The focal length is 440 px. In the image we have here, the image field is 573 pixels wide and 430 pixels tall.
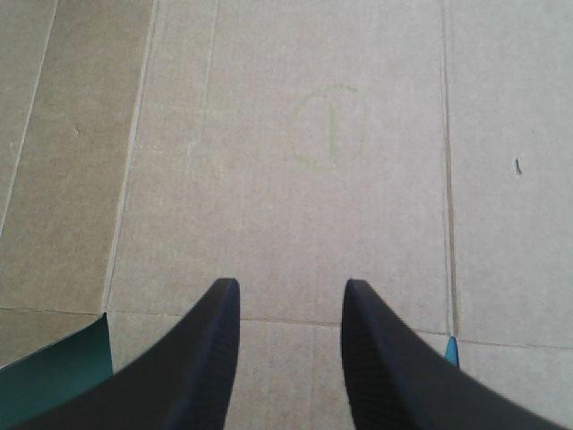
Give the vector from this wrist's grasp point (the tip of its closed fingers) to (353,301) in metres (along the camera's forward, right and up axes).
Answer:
(-0.017, 0.015, 0.007)

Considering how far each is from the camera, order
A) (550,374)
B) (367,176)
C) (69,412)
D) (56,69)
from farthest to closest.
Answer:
(56,69)
(367,176)
(550,374)
(69,412)

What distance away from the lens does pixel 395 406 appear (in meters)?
0.071

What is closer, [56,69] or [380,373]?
[380,373]

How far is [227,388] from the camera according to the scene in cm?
10.6

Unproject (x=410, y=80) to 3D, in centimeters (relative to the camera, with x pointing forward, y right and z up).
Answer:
(26.0, 7.3, 6.7)

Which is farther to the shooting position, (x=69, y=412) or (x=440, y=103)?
(x=440, y=103)

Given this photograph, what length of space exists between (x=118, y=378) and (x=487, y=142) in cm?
22.4

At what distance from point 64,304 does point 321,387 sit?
15.3 centimetres

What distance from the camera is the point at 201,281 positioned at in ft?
0.810

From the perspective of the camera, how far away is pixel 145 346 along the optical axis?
0.242m

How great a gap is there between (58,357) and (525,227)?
0.847ft

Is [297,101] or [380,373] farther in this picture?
[297,101]

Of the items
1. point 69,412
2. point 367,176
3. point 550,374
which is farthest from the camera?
point 367,176

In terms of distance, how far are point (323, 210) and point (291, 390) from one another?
9.3 centimetres

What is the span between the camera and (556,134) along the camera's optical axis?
0.770 feet

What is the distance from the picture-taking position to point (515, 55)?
252mm

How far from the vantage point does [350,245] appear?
0.238m

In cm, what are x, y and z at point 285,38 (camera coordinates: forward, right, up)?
(28.5, 0.0, 10.0)

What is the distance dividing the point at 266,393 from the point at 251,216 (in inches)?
3.66

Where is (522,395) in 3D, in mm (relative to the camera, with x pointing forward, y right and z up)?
(204, 108, -92)

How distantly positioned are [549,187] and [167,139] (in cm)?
21.7

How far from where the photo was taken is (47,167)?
28.9 centimetres

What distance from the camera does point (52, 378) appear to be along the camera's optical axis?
0.245 meters

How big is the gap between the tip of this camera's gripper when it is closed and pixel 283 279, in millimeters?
118

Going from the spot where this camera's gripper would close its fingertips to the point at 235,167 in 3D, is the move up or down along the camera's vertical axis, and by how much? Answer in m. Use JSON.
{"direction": "up", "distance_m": 0.048}

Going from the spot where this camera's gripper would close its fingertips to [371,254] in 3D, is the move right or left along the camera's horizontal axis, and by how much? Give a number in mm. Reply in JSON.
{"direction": "right", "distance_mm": 44}
